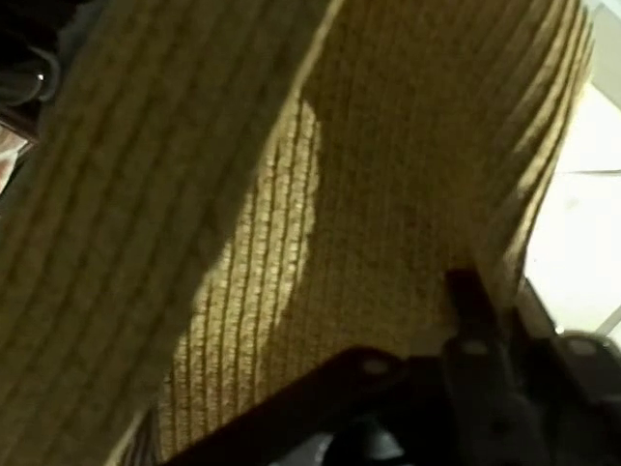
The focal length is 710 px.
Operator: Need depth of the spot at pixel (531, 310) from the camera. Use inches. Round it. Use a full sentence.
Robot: From the lens, the spot at pixel (531, 310) is about 6 inches away.
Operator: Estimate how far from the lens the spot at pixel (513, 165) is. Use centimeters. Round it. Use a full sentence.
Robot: Seen from the camera, the spot at pixel (513, 165) lies at a depth of 15 centimeters.
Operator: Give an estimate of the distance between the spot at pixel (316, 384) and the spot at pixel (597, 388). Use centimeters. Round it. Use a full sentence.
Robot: Between the spot at pixel (316, 384) and the spot at pixel (597, 388), the distance is 4 centimeters.
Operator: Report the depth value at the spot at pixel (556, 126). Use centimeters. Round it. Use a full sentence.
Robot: From the lens, the spot at pixel (556, 126) is about 15 centimeters away.
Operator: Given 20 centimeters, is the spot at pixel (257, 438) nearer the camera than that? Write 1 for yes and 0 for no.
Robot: 1
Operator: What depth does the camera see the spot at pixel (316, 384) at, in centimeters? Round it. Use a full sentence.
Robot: Along the camera's viewing axis, the spot at pixel (316, 384) is 12 centimeters out.
